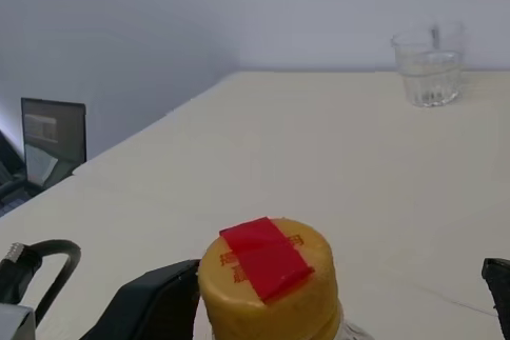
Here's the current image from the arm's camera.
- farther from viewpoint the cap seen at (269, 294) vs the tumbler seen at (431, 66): The tumbler
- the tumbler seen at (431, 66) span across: 3.1 inches
